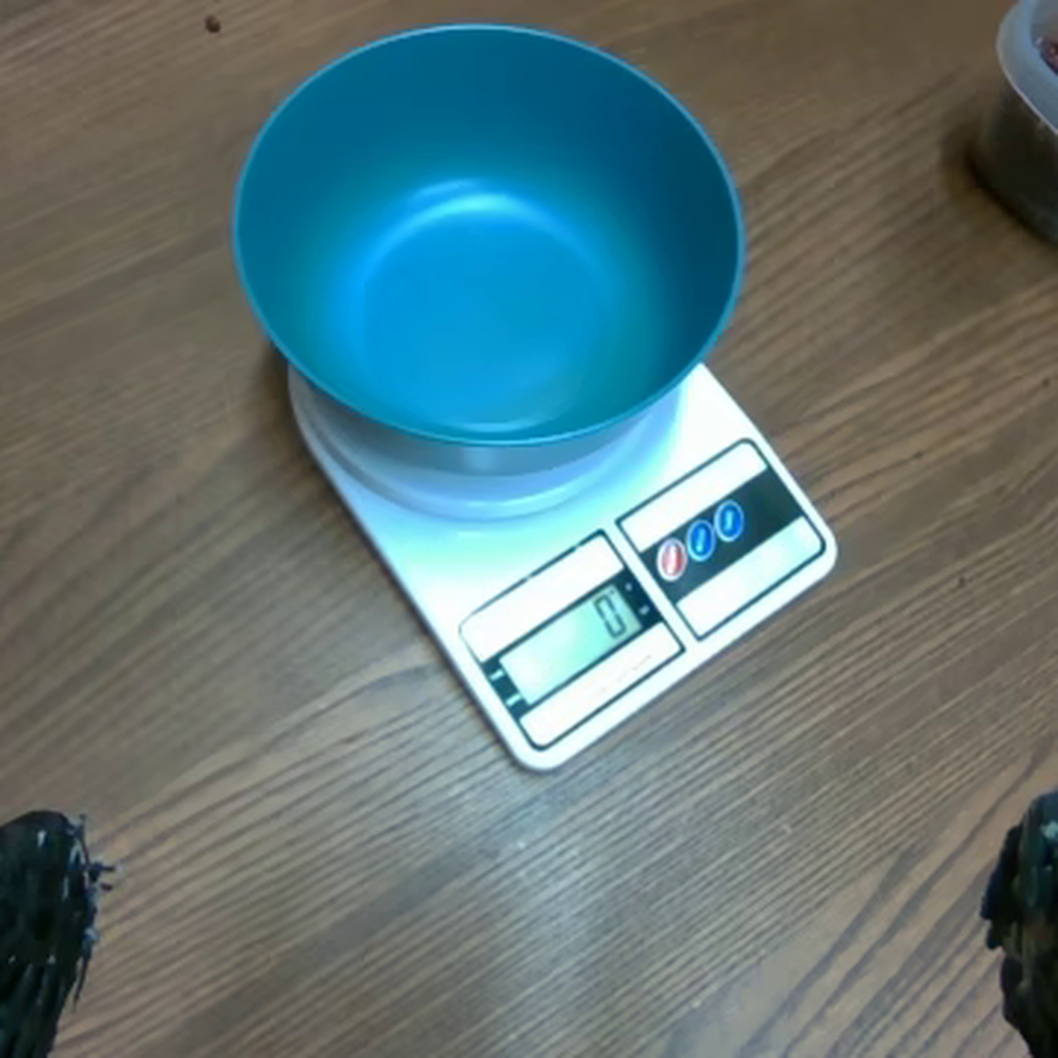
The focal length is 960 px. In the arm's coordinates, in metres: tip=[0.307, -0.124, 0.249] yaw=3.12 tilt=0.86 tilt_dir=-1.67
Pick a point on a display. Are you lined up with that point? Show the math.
Display: at (595, 627)
Going straight down, the gripper lands at: (486, 911)
Gap right in the image ~ 0.037 m
Gap up in the image ~ 0.097 m
Image right, in the arm's axes = (cos(yaw), sin(yaw)) = (cos(3.12), sin(3.12)) = (-1.000, 0.022)
Image up, in the arm's axes = (-sin(yaw), cos(yaw)) = (-0.022, -1.000)
Move = gap right * image right + gap up * image up = 0.037 * (-1.000, 0.022) + 0.097 * (-0.022, -1.000) = (-0.039, -0.096) m
New position = tip + move = (0.307, -0.124) + (-0.039, -0.096) = (0.268, -0.220) m
Distance to move = sqrt((-0.039)**2 + (-0.096)**2) = 0.104 m
Lined up (within 0.02 m)? 0.104 >= 0.02, so no
